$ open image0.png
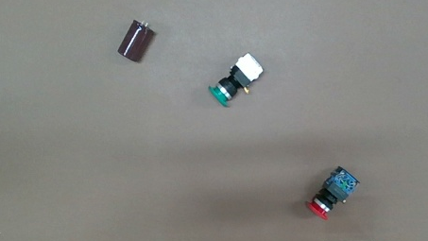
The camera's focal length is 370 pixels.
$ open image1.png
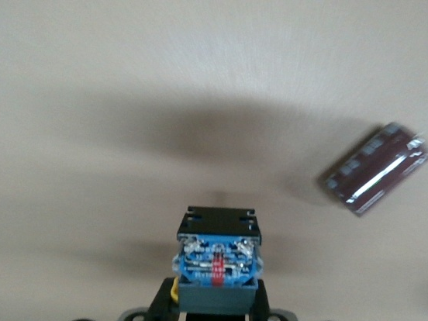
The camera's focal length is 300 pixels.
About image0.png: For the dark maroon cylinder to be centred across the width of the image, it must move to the right.
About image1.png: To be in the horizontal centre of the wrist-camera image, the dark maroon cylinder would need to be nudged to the left.
